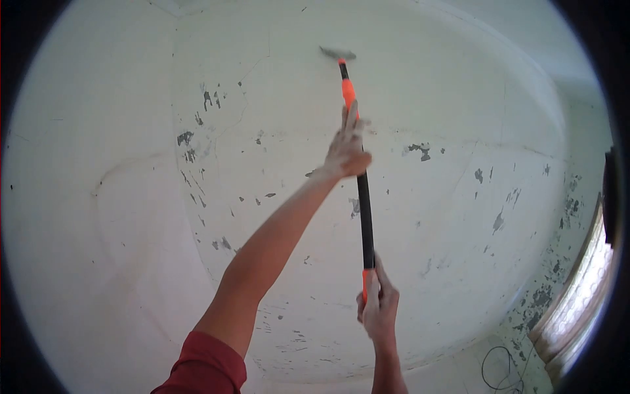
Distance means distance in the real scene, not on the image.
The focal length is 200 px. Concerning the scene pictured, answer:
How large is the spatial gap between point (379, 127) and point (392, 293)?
0.481 meters

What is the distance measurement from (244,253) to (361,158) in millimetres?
264

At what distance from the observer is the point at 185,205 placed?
2.152 feet

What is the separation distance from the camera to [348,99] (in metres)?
0.440

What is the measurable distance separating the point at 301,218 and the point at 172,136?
593 mm

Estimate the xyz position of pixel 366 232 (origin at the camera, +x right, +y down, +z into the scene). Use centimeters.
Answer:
(10.4, 6.6, 36.6)

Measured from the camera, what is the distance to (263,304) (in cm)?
86.3

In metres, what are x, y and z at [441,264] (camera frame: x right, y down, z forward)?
(0.617, 0.317, 0.776)

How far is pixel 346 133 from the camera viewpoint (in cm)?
39.2

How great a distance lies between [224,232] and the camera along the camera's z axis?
708 mm

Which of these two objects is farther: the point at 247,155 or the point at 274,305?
the point at 274,305

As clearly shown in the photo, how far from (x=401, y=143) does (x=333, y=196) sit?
287 mm

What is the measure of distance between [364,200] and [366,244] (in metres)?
0.083

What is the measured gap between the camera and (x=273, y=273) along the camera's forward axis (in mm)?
304

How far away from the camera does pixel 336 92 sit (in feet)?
1.812

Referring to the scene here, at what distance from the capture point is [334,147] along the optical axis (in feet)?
1.311

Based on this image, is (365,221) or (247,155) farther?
(247,155)

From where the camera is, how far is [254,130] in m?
0.584

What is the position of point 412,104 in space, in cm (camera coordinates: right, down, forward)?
(33.3, -30.7, 55.5)

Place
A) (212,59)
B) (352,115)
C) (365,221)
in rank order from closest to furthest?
(365,221), (352,115), (212,59)

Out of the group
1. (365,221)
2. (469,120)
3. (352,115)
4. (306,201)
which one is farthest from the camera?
(469,120)

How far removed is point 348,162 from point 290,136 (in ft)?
0.960
